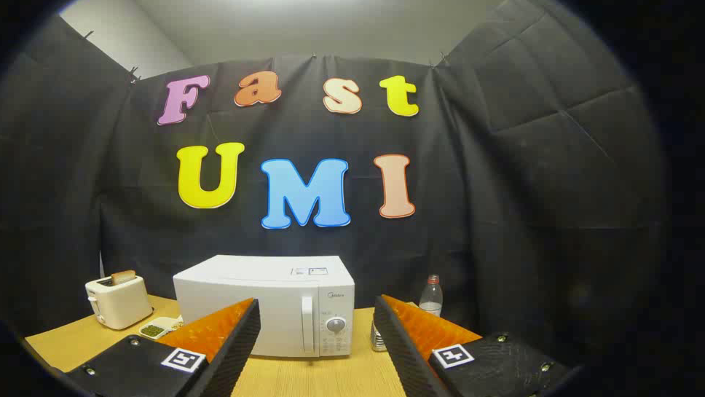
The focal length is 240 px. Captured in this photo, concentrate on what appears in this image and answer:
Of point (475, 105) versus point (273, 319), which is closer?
point (273, 319)

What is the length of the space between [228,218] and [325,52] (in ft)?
3.510

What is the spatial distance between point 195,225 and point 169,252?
18.3 centimetres

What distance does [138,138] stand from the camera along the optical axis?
0.756 metres

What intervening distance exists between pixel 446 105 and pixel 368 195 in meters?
0.616

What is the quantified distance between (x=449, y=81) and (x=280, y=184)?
3.105 ft

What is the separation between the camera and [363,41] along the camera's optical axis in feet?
5.688

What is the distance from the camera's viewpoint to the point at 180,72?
2.840 feet

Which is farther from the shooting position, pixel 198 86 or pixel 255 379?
pixel 198 86

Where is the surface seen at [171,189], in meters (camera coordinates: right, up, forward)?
(-0.739, 0.054, 0.779)

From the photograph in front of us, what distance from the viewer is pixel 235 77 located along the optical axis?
0.926 meters

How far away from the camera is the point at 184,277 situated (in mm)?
365

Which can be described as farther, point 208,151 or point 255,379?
point 208,151

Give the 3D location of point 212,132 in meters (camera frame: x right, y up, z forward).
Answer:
(-0.589, 0.334, 0.862)

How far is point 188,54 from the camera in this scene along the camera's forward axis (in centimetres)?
167.9

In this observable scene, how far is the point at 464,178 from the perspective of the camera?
888 millimetres

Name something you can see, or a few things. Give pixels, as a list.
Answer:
- cream toaster (117,301)
- white box-shaped microwave (264,304)
- light wooden tabletop (311,387)

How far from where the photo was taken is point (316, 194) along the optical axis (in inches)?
34.97
